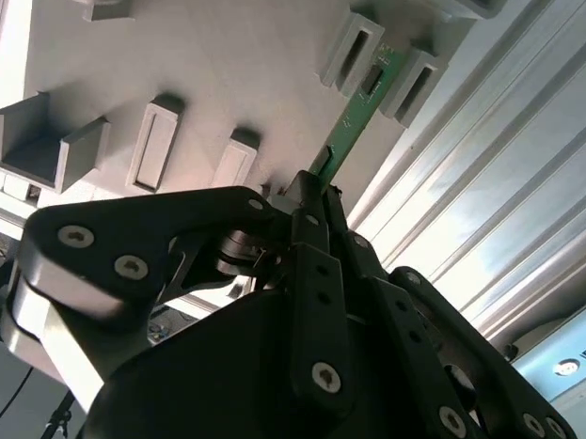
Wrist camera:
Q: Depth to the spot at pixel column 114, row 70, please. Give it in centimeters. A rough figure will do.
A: I'd say 20 centimeters.
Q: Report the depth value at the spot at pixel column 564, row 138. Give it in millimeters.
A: Approximately 224 millimeters.
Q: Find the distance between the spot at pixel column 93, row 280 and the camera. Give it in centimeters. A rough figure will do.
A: Its depth is about 7 centimeters.
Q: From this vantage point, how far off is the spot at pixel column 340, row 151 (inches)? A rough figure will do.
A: 6 inches.
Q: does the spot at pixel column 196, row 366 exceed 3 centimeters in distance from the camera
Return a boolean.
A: true
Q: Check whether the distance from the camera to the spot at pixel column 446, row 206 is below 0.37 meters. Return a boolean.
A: true
